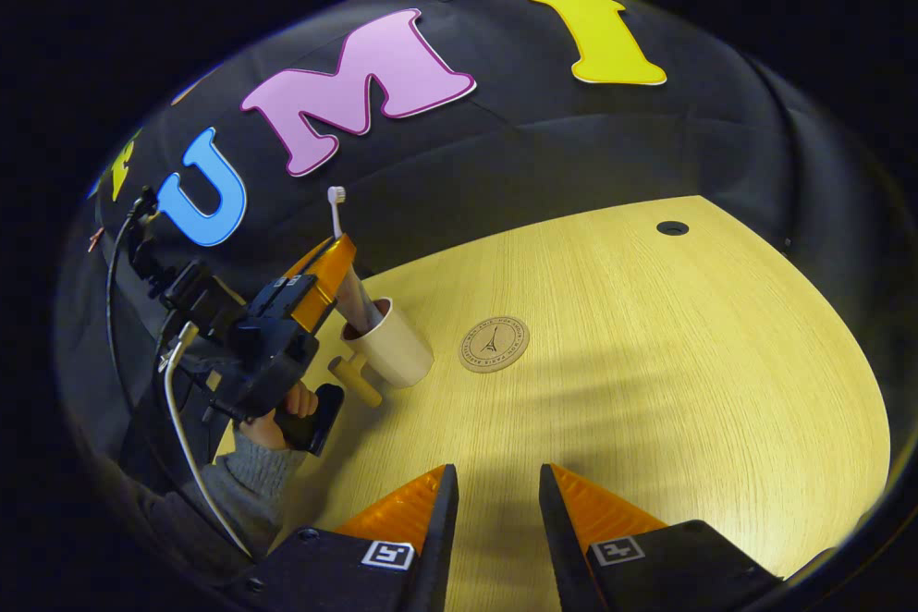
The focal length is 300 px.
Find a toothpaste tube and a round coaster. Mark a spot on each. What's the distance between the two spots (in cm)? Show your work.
Toothpaste tube: at (358, 300), depth ≈ 31.3 cm
Round coaster: at (495, 344), depth ≈ 36.3 cm
Gap across the image ≈ 16.7 cm
Depth gap = 36.3 − 31.3 = 5.0 cm
Straight-line distance = √(gap across the image² + depth gap²) = √(16.7² + 5.0²) = 17.4 cm
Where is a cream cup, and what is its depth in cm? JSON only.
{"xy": [397, 349], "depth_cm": 34.7}
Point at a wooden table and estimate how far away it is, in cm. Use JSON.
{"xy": [685, 388], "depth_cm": 22.6}
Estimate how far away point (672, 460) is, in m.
0.19
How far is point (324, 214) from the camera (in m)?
0.48
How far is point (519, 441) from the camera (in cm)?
26.0
